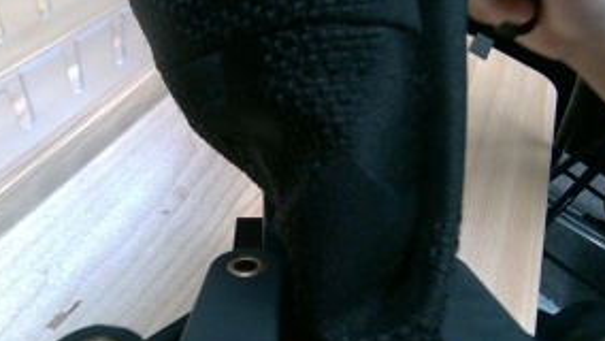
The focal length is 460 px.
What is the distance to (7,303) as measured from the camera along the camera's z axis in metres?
0.219

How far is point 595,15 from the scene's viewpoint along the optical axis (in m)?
0.286

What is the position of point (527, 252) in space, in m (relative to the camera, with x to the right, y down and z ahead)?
(0.169, 0.062, 0.359)

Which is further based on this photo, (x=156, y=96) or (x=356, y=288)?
(x=156, y=96)

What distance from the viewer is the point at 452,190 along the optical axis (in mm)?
65

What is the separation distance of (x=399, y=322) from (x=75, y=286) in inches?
8.72

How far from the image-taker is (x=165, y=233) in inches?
10.66

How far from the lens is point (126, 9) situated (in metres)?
0.284

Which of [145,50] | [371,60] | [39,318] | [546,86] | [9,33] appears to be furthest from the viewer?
[546,86]

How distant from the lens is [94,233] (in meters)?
0.256

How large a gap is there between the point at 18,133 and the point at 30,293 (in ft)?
0.293

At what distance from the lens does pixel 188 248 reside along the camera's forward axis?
0.270 meters

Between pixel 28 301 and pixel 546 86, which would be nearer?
pixel 28 301

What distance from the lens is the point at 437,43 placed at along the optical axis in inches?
2.49

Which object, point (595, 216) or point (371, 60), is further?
point (595, 216)

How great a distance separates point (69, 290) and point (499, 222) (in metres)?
0.307

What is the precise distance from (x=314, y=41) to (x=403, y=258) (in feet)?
0.109

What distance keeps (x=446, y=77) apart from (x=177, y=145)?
26.9 cm

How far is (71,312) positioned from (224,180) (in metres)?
0.124

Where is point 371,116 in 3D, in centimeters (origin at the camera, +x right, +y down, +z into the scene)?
(0.9, -0.7, 6.2)

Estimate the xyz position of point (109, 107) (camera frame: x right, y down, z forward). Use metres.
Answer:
(-0.135, -0.044, 0.311)

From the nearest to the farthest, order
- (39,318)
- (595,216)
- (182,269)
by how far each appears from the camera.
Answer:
(39,318)
(182,269)
(595,216)

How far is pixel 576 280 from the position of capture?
3.917ft
